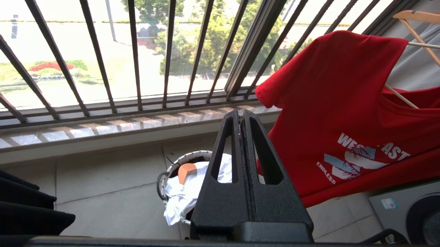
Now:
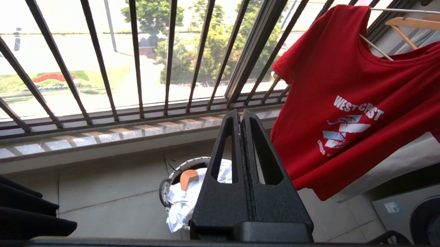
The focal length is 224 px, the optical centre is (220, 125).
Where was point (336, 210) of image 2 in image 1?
[333, 205]
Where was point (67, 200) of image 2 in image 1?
[64, 191]
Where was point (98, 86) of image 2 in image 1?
[97, 77]
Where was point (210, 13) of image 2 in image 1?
[211, 3]
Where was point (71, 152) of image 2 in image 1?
[68, 143]
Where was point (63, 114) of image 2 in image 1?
[60, 105]
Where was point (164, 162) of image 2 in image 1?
[162, 154]
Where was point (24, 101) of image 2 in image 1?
[22, 90]
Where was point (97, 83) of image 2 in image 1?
[96, 73]
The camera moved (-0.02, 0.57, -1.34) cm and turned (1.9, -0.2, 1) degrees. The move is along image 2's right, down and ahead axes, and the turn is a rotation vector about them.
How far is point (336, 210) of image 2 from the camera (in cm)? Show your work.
In image 1: (333, 205)
Lens distortion: small
Corrected for the turn = (333, 205) rotated by (-1.9, 0.2, -1) degrees = (337, 212)
Disparity in y = 212 - 210 = 2 px, too small to triangulate
Depth by eye ≈ 159.4 cm
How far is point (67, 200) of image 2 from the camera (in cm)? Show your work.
In image 1: (64, 191)
Lens distortion: small
Corrected for the turn = (64, 191) rotated by (-1.9, 0.2, -1) degrees = (65, 202)
Disparity in x = 65 - 67 = -2 px, too small to triangulate
Depth by eye ≈ 117.0 cm
